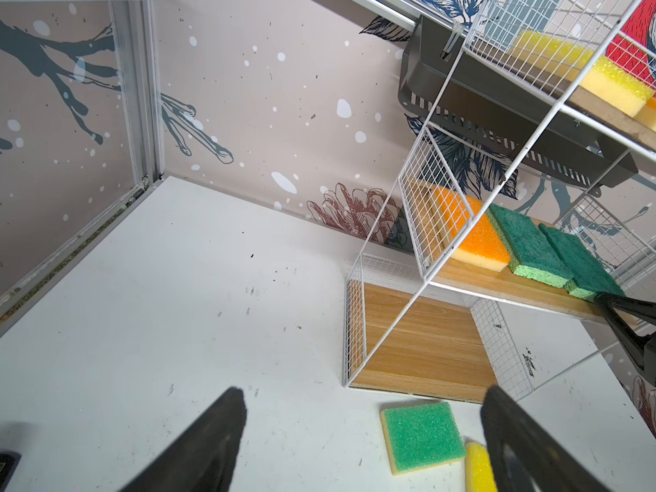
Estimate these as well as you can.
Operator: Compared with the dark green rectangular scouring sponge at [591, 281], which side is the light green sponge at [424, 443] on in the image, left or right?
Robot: left
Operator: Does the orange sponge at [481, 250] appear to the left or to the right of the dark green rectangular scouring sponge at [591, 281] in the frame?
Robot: left
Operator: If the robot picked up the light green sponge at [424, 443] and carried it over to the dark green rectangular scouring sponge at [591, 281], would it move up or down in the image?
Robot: up
